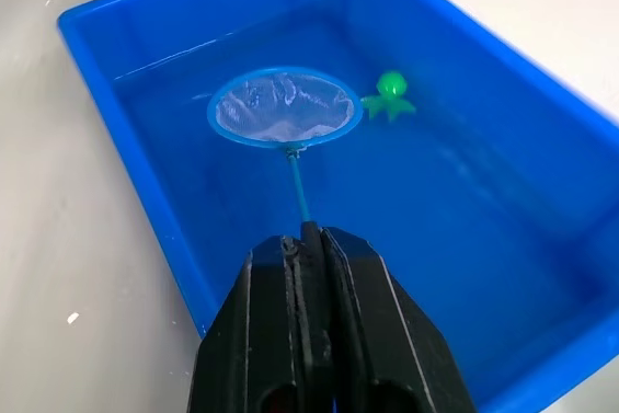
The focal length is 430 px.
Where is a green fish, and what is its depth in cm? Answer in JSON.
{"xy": [391, 87], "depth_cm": 24.1}
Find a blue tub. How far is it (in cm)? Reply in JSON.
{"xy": [494, 197], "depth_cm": 21.9}
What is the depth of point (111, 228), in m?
0.243
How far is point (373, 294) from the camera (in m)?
0.067
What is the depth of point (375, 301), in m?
0.065
